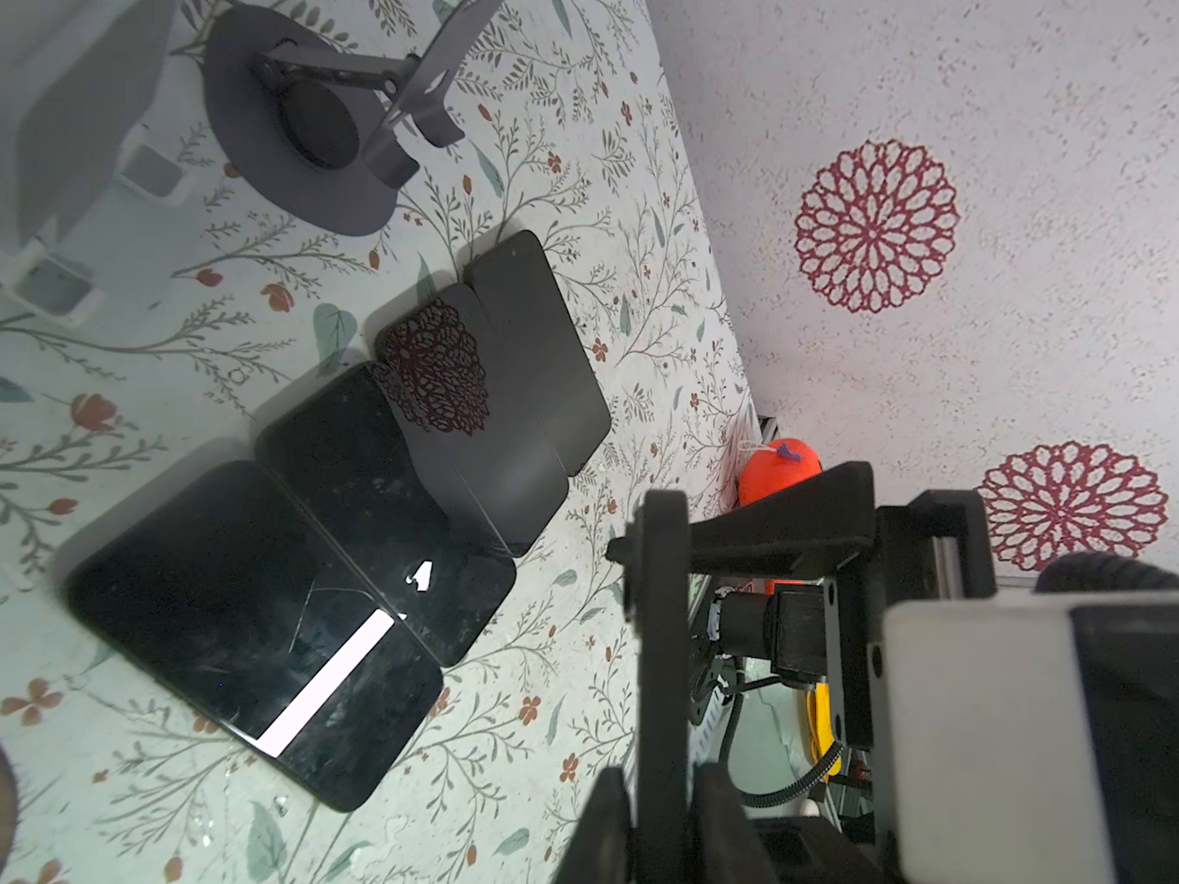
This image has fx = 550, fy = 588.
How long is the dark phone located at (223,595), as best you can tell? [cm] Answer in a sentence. My estimate is 14.4 centimetres.
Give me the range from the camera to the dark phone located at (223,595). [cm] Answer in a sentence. The camera is 20.9 centimetres from the dark phone located at (223,595).
